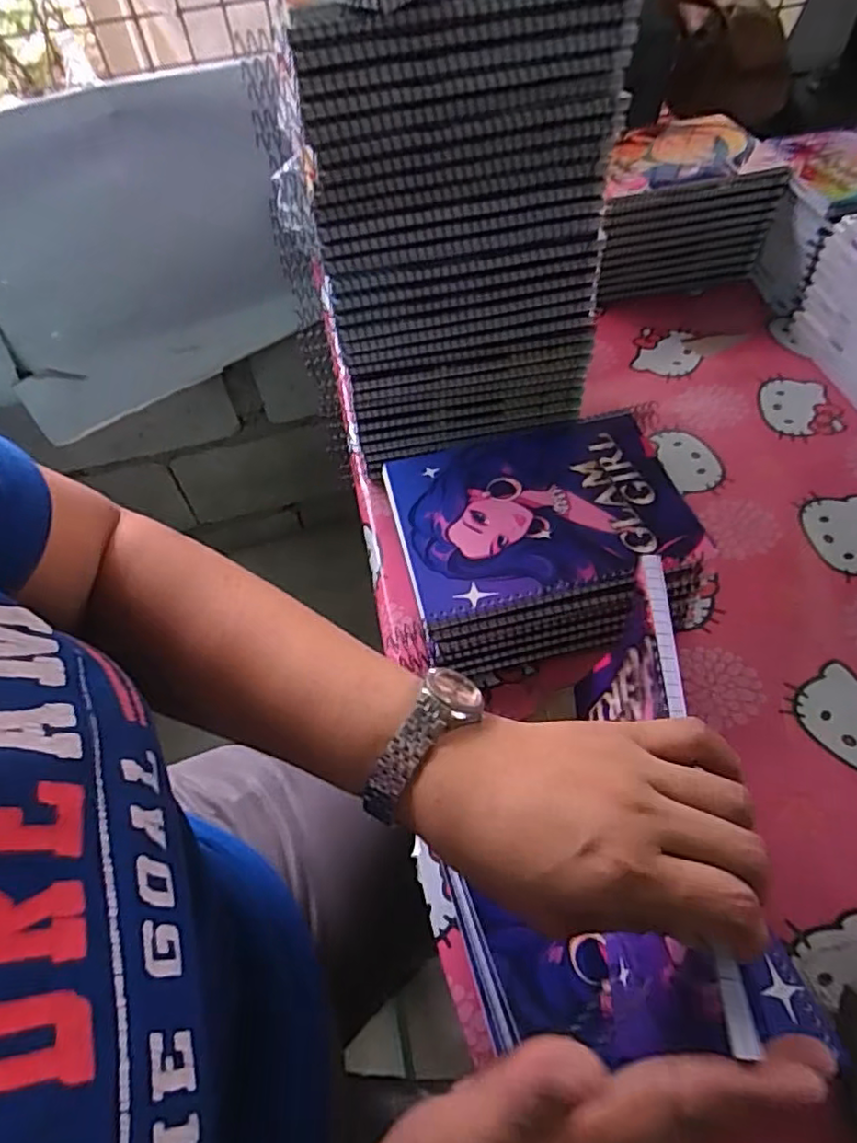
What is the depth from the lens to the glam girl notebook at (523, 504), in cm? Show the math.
Opposite edges: (401, 543), (674, 484)
True span parallel to the image plane ≈ 20.0 cm
Span in the image = √((674 − 401)² + (543 − 484)²) = 279 px
Focal length ≈ 640 px
Distance = focal length × true span ÷ span in the image = 640 × 20.0 ÷ 279 = 45.9 cm
